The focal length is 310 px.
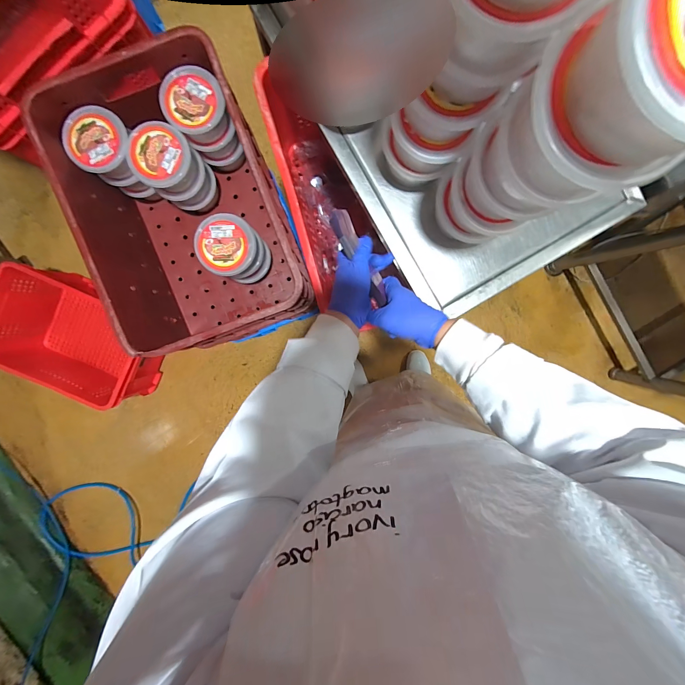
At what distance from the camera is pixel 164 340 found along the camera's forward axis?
69.7 centimetres

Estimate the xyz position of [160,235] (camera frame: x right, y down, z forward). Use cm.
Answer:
(-46.3, -27.2, 78.9)

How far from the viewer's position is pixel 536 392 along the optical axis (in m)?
0.327

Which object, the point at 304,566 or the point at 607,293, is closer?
the point at 304,566

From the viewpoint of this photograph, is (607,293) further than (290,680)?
Yes

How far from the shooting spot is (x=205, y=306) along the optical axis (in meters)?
0.816

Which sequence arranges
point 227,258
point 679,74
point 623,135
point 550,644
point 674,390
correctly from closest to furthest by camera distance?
point 550,644 < point 679,74 < point 623,135 < point 227,258 < point 674,390

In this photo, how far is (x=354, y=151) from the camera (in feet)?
1.669

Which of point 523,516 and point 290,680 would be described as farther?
point 523,516

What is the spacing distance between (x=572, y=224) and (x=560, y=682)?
622 millimetres

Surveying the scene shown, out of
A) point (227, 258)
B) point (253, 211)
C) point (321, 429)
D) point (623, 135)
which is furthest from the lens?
point (253, 211)

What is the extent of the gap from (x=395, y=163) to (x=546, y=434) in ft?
1.330

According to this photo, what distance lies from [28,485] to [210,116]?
1.689 metres

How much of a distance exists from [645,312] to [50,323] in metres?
2.590

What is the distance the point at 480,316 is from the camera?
51.06 inches

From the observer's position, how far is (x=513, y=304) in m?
1.331

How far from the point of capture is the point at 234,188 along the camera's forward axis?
0.781 meters

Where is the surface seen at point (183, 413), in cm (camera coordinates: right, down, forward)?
(-72.1, 32.1, 140.5)

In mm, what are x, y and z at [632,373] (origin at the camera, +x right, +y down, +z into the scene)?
(1223, 129, 1304)

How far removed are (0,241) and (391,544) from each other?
1862 mm

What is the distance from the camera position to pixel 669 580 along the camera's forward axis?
0.142 metres

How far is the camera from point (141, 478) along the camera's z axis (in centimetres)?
138.1

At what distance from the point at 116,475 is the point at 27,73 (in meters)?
1.380
